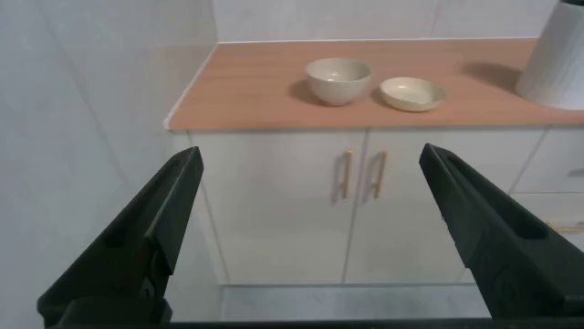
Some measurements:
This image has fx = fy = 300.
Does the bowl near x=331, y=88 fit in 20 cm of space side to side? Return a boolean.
True
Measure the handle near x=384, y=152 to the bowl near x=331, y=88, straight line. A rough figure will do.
Around 19 cm.
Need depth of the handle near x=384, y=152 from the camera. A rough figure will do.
Looks like 66 cm.
